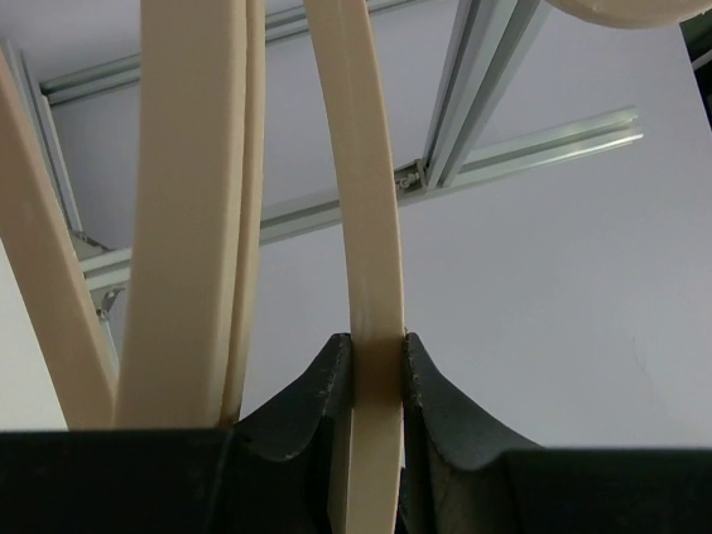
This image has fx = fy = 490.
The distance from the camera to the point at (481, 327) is 72.7 cm.
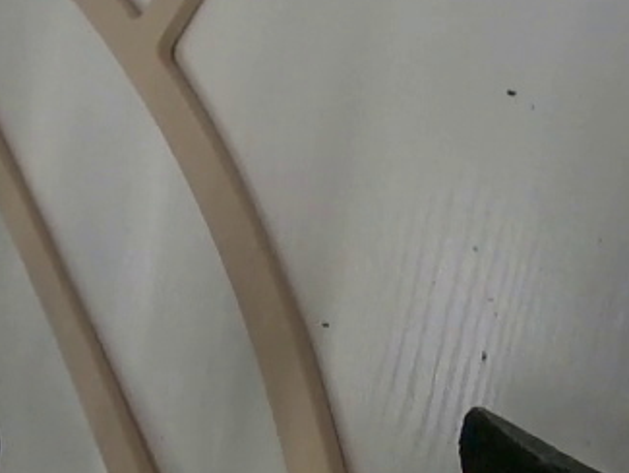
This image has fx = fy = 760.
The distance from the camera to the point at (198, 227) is 25.3 cm.
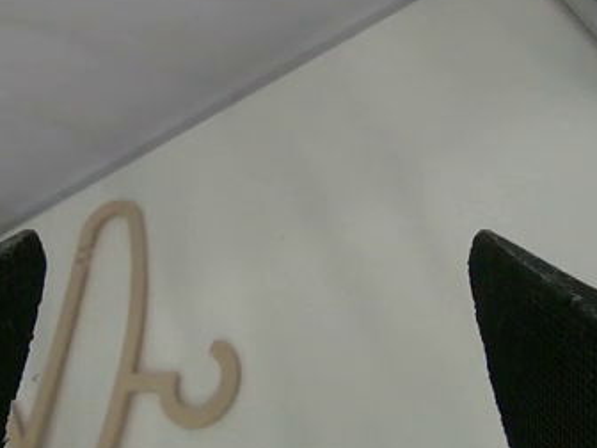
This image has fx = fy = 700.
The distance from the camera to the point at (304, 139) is 71.4 cm.
